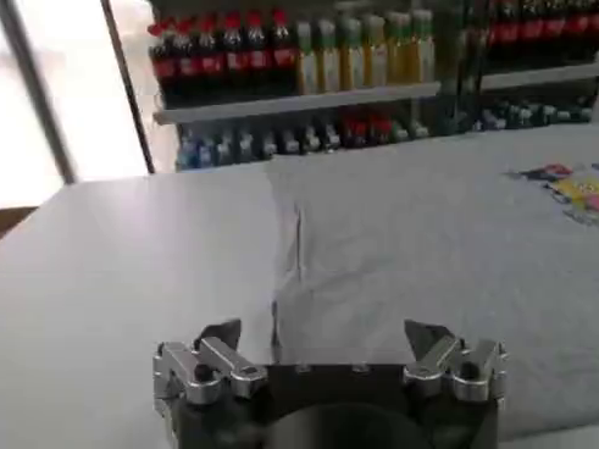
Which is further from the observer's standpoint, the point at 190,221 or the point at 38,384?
the point at 190,221

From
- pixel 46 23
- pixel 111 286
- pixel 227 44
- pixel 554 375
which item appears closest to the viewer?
pixel 554 375

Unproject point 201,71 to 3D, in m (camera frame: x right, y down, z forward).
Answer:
(-0.289, -0.453, 1.194)

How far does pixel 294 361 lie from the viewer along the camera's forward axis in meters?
0.240

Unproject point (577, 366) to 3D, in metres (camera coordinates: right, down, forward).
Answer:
(0.152, 0.078, 0.217)

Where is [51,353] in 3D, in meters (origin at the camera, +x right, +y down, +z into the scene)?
(-0.165, 0.086, 0.265)

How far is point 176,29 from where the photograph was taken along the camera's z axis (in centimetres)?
120.8

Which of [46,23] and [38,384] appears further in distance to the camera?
[46,23]

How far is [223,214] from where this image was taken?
1.393 feet

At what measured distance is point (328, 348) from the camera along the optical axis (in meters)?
0.247

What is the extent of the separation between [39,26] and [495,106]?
1845mm

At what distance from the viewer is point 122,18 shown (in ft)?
5.112

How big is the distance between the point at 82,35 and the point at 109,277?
5.788 ft

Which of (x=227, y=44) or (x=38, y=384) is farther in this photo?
(x=227, y=44)

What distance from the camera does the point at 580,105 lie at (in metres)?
1.385

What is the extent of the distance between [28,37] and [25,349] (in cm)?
192.3

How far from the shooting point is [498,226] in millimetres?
353

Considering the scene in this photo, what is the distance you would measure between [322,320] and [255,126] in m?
1.288

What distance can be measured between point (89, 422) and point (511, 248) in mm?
316

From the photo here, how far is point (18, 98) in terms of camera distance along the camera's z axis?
71.11 inches

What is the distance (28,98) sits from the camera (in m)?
1.802

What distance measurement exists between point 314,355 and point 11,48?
206.1 centimetres

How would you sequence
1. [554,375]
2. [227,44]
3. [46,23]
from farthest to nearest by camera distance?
[46,23] → [227,44] → [554,375]
